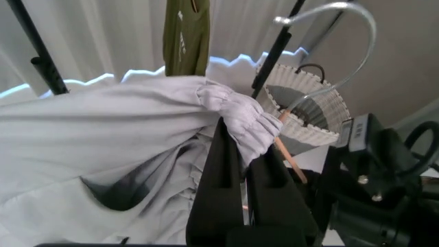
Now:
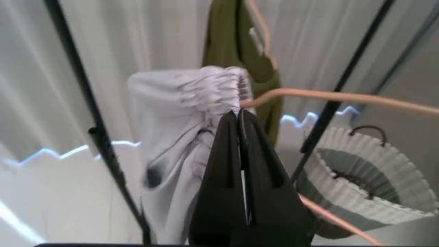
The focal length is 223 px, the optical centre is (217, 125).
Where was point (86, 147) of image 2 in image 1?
[27, 86]
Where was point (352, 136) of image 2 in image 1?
[297, 73]
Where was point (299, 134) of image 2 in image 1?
[253, 72]
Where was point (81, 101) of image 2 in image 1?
[10, 32]
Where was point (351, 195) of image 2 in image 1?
[291, 124]
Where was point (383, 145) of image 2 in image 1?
[321, 82]
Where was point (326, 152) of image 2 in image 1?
[275, 88]
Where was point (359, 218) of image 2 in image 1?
[295, 143]
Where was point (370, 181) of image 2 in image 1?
[308, 113]
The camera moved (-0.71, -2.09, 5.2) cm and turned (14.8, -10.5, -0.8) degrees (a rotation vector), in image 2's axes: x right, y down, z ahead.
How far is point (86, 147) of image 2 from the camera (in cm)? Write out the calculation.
Same point in image 1: (27, 86)
Lens distortion: small
Without the rotation = (27, 86) rotated by (-14.8, 10.5, 0.8) degrees = (90, 143)
Disparity in x = 90 − 86 = 4 px, too small to triangulate
Estimated depth ≈ 135.7 cm
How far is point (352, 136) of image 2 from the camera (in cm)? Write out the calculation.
Same point in image 1: (297, 73)
Lens distortion: small
Without the rotation = (297, 73) rotated by (-14.8, 10.5, 0.8) degrees = (345, 131)
Disparity in x = 345 − 352 = -7 px, too small to triangulate
Estimated depth ≈ 104.8 cm
